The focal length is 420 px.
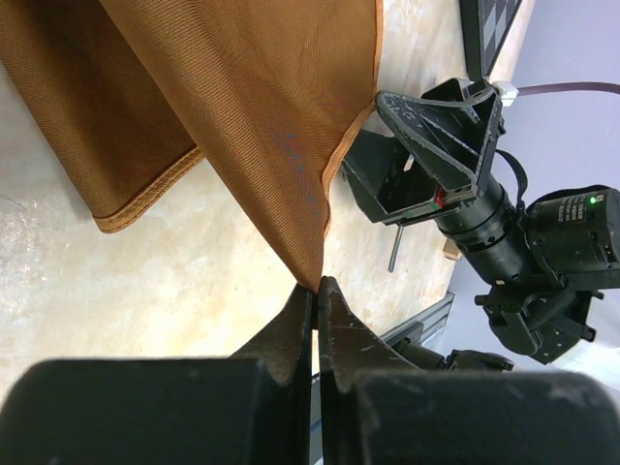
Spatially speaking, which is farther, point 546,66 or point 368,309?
point 546,66

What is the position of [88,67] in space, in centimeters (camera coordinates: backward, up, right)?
(-14.1, 5.5, -7.4)

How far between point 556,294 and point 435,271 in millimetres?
351

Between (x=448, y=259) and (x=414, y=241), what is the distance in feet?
0.723

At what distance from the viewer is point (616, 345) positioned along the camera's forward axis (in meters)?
0.333

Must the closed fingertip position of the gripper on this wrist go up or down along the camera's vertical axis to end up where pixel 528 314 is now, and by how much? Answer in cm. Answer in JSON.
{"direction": "down", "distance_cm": 4.8}

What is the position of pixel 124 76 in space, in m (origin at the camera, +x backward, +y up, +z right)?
(-0.150, 0.056, -0.066)

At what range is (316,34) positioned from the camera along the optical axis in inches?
9.11

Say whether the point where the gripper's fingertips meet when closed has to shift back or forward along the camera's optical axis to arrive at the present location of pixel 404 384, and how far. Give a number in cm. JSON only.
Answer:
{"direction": "back", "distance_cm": 11.7}

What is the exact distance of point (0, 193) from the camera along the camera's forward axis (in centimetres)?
13.9

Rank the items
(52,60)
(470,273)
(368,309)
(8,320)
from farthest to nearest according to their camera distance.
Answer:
(470,273)
(368,309)
(8,320)
(52,60)

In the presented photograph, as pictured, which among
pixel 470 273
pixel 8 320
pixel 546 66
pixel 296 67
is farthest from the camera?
pixel 470 273

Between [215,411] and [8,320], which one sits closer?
[215,411]

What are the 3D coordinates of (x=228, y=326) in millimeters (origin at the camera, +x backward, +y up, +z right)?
(-264, -59, -51)

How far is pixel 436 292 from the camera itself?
0.724m

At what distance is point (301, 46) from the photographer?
0.225 meters

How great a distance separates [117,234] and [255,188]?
0.317ft

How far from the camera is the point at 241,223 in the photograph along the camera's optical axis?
246mm

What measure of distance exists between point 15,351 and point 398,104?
22.9cm

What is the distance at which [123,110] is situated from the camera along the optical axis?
0.504 feet

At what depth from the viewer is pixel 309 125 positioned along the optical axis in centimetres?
24.3

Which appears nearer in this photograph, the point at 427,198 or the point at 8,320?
the point at 8,320

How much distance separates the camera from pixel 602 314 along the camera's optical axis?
0.349m

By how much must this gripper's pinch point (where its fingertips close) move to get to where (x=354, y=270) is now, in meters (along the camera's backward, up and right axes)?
(-0.252, -0.017, 0.039)

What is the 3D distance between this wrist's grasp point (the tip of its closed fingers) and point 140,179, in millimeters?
81

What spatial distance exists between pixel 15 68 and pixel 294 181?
9.3 cm

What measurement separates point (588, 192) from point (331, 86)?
19.8 cm
